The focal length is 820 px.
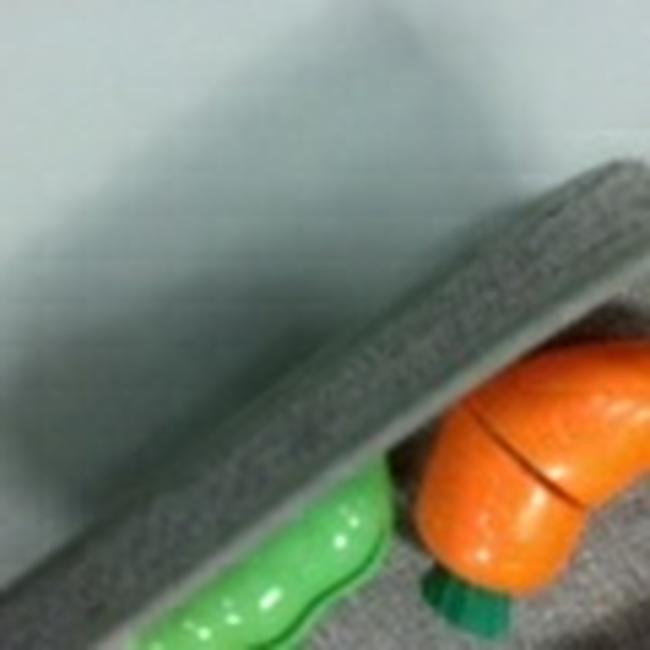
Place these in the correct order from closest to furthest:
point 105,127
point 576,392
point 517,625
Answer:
1. point 576,392
2. point 517,625
3. point 105,127

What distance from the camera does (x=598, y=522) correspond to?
0.198 m

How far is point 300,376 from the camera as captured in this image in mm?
201

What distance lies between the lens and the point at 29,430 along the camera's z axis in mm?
286

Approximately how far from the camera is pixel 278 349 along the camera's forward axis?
0.924 feet

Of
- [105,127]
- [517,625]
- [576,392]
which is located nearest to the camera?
[576,392]

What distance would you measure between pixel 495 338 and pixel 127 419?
0.179 m

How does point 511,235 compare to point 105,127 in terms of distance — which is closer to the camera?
point 511,235

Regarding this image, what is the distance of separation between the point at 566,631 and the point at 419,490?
58 mm

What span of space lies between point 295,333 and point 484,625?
0.427 feet

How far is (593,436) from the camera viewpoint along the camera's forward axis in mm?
162

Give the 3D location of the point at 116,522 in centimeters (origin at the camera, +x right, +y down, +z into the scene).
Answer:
(-5.9, 4.3, 20.8)

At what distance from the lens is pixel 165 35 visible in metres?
0.242

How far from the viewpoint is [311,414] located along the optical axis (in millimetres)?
171

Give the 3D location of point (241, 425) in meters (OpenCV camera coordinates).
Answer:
(-0.027, 0.018, 0.199)

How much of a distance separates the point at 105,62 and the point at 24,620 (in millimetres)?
156

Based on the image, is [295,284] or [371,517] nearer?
[371,517]

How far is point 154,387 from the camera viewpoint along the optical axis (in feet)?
0.929

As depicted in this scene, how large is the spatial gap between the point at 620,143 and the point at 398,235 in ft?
0.249

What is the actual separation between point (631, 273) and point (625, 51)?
0.150 metres

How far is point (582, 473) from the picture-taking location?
0.533ft

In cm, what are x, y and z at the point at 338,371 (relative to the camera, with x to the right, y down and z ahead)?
(-0.3, 0.5, 18.3)
